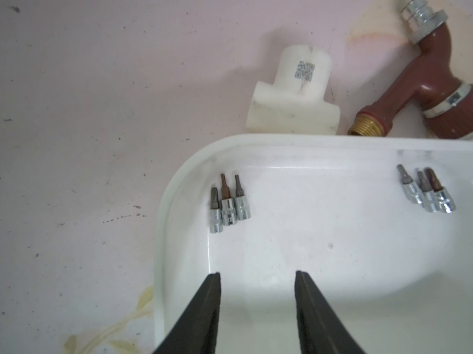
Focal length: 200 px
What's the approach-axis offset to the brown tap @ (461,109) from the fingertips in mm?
around 85 millimetres
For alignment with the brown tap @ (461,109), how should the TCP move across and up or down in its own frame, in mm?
right 147 millimetres, up 61 millimetres
